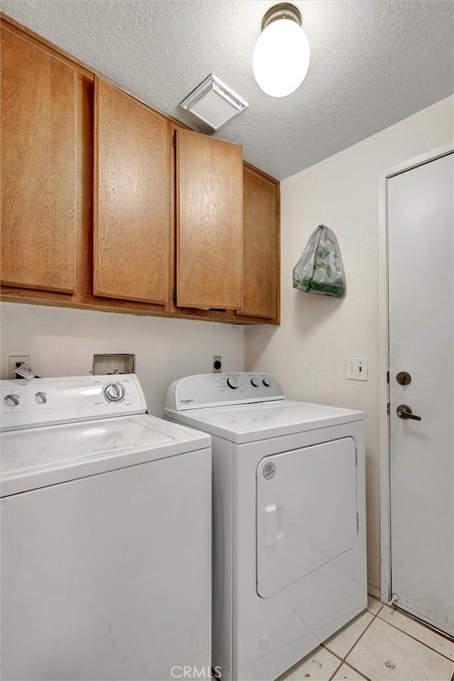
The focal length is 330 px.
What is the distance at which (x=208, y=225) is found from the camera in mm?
1719

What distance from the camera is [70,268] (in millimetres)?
1312

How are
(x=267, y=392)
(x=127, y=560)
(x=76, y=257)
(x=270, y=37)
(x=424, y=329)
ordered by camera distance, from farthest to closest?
(x=267, y=392) > (x=424, y=329) > (x=76, y=257) > (x=270, y=37) > (x=127, y=560)

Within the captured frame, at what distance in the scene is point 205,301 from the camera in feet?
5.60

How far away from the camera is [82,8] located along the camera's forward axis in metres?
1.15

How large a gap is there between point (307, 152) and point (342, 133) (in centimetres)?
22

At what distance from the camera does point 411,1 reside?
1.12 meters

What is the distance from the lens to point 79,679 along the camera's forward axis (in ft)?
2.81

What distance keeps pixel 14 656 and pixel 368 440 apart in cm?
161

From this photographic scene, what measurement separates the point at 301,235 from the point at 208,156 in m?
0.76

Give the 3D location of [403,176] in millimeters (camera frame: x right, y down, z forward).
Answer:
(877, -814, 1648)

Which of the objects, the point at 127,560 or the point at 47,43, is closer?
the point at 127,560

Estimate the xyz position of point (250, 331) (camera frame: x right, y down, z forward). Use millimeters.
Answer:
(169, -65, 2443)

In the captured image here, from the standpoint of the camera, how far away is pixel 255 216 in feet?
6.92

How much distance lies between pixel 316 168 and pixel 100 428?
1915mm

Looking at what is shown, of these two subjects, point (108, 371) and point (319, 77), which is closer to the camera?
point (319, 77)

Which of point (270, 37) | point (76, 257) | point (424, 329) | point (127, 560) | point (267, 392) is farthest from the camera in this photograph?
point (267, 392)

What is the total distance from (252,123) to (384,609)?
2487mm

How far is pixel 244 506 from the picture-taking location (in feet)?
3.87

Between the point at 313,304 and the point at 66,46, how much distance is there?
1659mm

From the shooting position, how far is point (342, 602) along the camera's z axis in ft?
4.89

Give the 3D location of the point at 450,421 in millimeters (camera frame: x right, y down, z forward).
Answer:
(1000, 360, 1485)

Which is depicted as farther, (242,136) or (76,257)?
(242,136)
